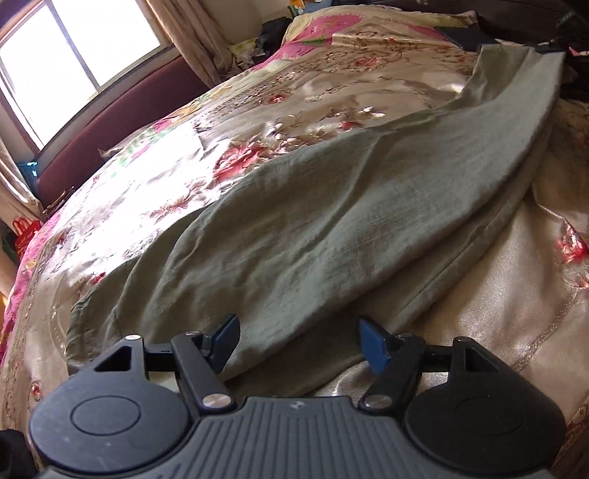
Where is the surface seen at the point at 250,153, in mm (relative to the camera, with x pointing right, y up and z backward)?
(-71, 158, -395)

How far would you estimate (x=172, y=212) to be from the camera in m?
0.366

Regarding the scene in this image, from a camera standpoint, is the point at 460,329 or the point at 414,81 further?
the point at 414,81

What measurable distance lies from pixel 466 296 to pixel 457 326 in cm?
2.0

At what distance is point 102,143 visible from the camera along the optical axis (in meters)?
1.532

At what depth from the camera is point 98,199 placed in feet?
1.929

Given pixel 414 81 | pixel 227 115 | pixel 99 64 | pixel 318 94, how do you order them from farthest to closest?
pixel 99 64
pixel 227 115
pixel 318 94
pixel 414 81

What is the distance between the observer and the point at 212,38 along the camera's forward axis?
5.016 feet

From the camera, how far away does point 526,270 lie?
131mm

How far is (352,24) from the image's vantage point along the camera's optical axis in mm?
655

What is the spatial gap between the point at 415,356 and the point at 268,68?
105.7cm

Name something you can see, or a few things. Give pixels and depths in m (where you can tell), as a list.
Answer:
- window (62, 59)
- bedspread (147, 192): 0.463 m
- pants (331, 220)

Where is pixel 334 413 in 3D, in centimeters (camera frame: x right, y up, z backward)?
(0.9, -3.7, -5.7)

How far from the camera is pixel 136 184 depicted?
528mm

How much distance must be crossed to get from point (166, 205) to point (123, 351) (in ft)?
1.189

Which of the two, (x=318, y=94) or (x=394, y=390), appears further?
(x=318, y=94)

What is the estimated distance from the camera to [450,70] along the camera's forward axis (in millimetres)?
390

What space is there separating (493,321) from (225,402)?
5.70 inches
